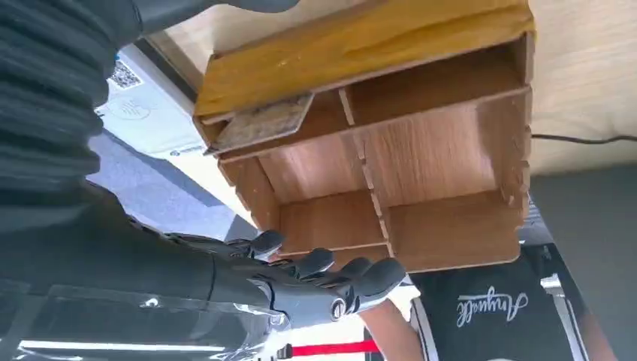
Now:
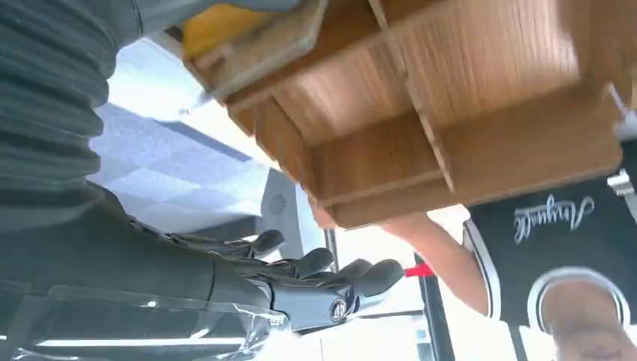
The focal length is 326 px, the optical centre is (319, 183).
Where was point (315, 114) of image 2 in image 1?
[289, 178]
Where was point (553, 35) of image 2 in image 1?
[477, 151]
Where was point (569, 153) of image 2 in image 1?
[483, 243]
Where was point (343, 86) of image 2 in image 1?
[316, 159]
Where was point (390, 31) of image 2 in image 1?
[357, 128]
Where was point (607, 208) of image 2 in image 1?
[538, 306]
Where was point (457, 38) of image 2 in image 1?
[408, 141]
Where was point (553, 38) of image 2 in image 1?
[477, 153]
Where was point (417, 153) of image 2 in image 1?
[367, 224]
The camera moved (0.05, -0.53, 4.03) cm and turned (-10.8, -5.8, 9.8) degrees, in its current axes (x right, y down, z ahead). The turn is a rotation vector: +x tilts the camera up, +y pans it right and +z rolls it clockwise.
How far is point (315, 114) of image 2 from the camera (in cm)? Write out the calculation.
Same point in image 1: (289, 178)
Lens distortion: small
With the camera's turn undone = (289, 178) rotated by (10.8, 5.8, -9.8) degrees = (316, 119)
Disparity in y = 119 − 114 = 5 px, too small to triangulate
Estimated depth ≈ 24.5 cm
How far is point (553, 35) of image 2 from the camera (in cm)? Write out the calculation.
Same point in image 1: (477, 151)
Lens distortion: small
With the camera's turn undone = (477, 151) rotated by (10.8, 5.8, -9.8) degrees = (514, 51)
Disparity in x = 514 − 553 = -39 px
Pixels from centre = 514 − 319 = 195 px
Depth = (focal length × move right − pixels from centre × move ahead) ÷ disparity = (326 × 0.05 − 195 × 4.03) ÷ (-39) = (16.3 − 785.85) ÷ (-39) = -769.55 ÷ (-39) = 19.7 cm
